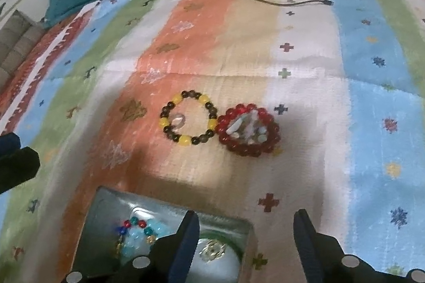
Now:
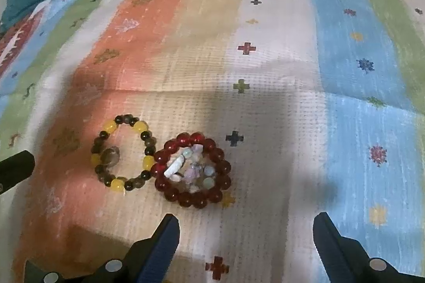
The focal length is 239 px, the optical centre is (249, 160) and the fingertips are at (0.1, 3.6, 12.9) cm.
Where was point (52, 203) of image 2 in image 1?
[117, 156]
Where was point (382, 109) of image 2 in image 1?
[393, 92]
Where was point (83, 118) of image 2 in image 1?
[150, 92]
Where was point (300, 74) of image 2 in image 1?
[329, 66]
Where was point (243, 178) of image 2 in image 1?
[288, 136]
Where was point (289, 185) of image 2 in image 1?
[324, 142]
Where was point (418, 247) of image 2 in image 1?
out of view
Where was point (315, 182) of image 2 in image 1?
[343, 141]
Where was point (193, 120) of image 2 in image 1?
[248, 96]
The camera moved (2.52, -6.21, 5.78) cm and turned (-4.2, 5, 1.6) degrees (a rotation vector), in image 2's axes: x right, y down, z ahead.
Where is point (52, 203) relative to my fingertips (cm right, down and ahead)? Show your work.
In image 1: (117, 156)
Lens distortion: too large to triangulate
Estimated depth ~ 18.3 cm
Right of the camera ~ -20.8 cm
Down from the camera ~ 4.5 cm
Offset = (right, down, depth) - fingertips = (-20.8, 4.5, 18.3) - (0.1, 3.6, 12.9) = (-20.9, 0.9, 5.4) cm
Is that point where the fingertips would close? no
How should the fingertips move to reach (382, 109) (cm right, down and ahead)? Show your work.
In image 1: (393, 92)
Lens distortion: too large to triangulate
Estimated depth ~ 22.4 cm
Right of the camera ~ 14.3 cm
Down from the camera ~ -5.5 cm
Offset = (right, down, depth) - fingertips = (14.3, -5.5, 22.4) - (0.1, 3.6, 12.9) = (14.2, -9.1, 9.5) cm
Is that point where the fingertips would close? no
